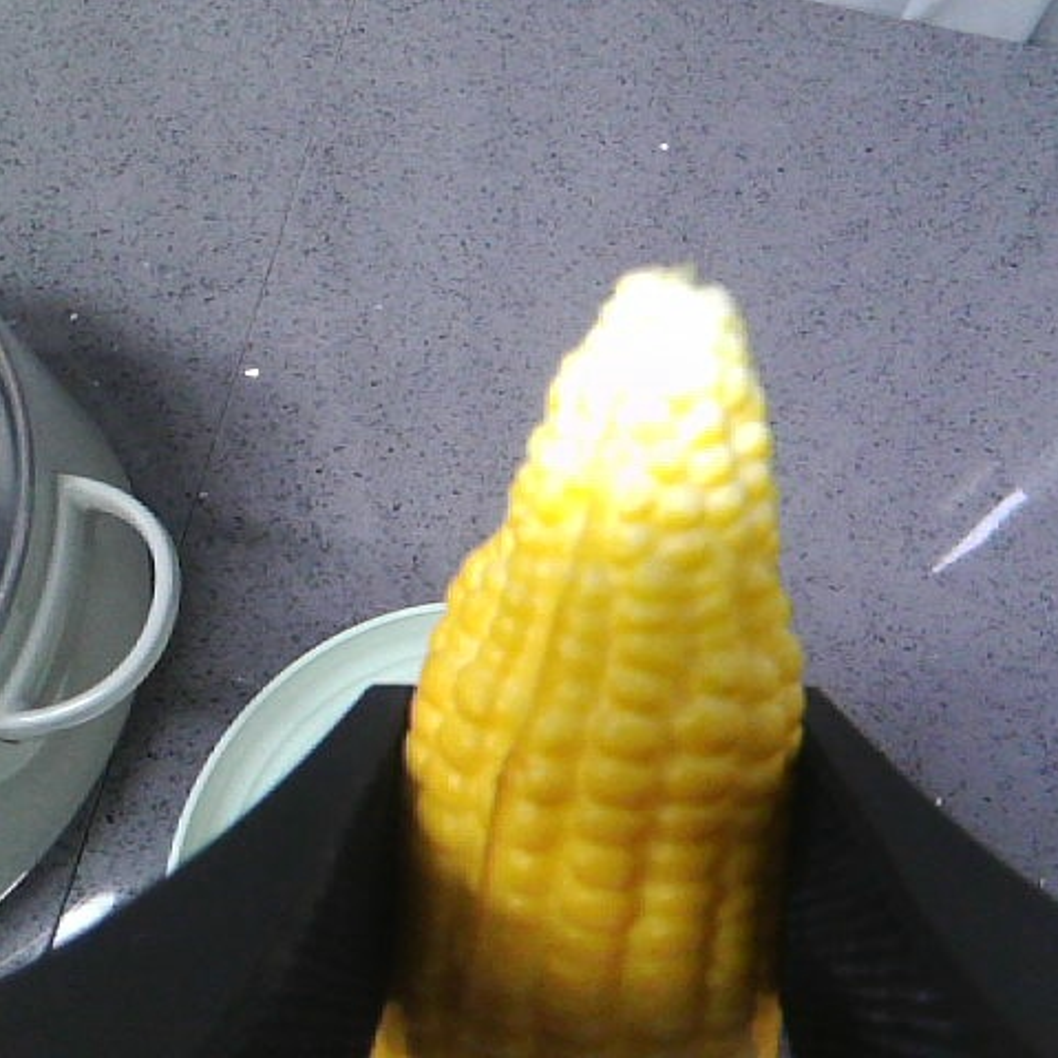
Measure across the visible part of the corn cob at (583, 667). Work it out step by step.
Actual size ~ 3.5 cm
Edges: (430, 655), (800, 685)
Apparent size = sqrt((800 - 430)**2 + (685 - 655)**2) = 371 px
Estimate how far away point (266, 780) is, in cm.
39.3
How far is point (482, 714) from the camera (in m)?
0.094
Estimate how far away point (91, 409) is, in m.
0.444
